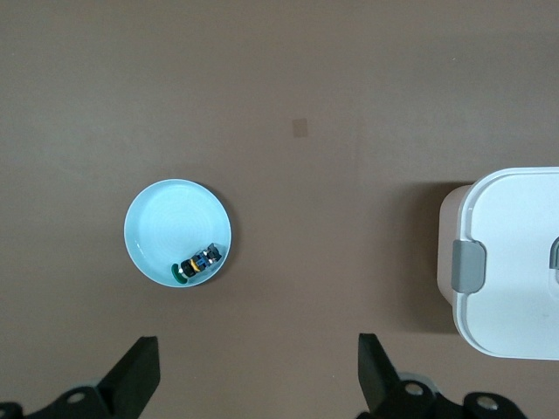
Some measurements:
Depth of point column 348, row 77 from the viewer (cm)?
~54.2 centimetres.
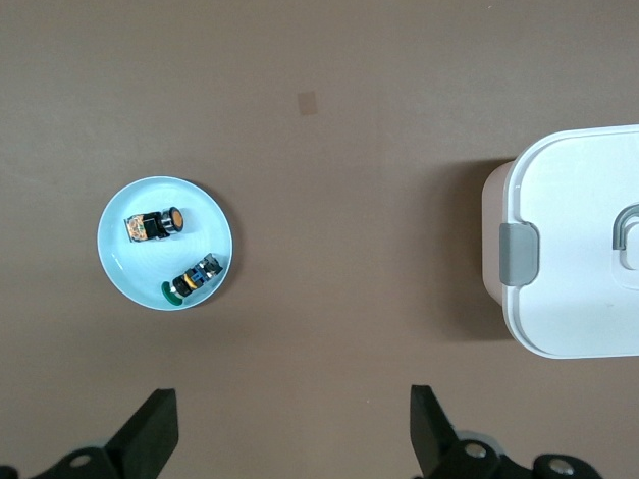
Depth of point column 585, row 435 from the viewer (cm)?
~57.7 centimetres.
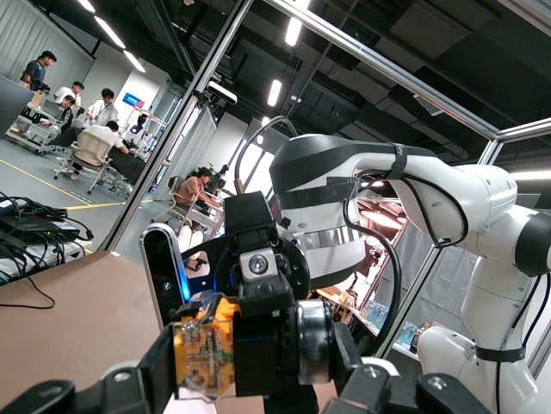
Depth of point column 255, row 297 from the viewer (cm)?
~15.2 centimetres.
